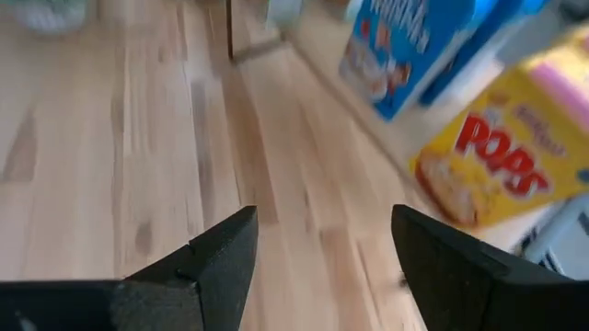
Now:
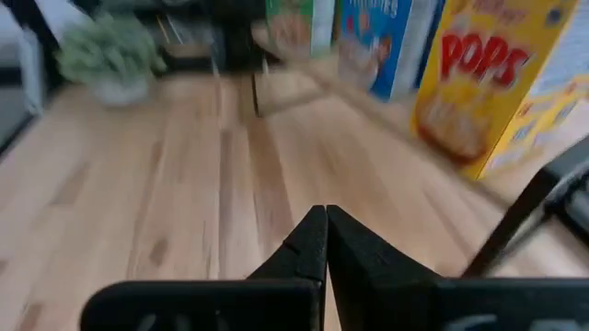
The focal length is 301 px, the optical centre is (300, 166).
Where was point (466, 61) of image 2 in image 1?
[487, 151]
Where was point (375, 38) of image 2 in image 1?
[392, 59]
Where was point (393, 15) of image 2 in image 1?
[419, 50]
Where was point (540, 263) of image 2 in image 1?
hidden
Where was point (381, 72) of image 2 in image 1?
[390, 95]
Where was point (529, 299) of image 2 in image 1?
on the gripper
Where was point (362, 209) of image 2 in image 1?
[340, 190]
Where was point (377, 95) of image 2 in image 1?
[380, 112]
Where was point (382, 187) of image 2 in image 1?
[360, 165]
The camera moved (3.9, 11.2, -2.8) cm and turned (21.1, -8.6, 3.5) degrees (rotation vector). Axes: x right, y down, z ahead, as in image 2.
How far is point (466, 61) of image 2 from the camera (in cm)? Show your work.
In image 1: (487, 151)
Lens distortion: small
With the camera's turn undone = (487, 151) rotated by (-21.1, 8.6, -3.5) degrees = (570, 255)
Parallax in y = 255 - 61 = 194 px
Pixels from centre = 255 - 166 = 89 px
Depth = (focal length * move down - pixels from centre * move ahead) / parallax = (301 * 11.2 - 89 * (-2.8)) / 194 = (3371.2 - (-249.2)) / 194 = 3620.4 / 194 = 18.7 cm
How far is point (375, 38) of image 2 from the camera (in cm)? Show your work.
In image 1: (392, 59)
Lens distortion: small
With the camera's turn undone = (392, 59) rotated by (-21.1, 8.6, -3.5) degrees = (433, 165)
Parallax in y = 165 - 38 = 127 px
Pixels from centre = 165 - 166 = -1 px
Depth = (focal length * move down - pixels from centre * move ahead) / parallax = (301 * 11.2 - (-1) * (-2.8)) / 127 = (3371.2 - 2.8) / 127 = 3368.4 / 127 = 26.5 cm
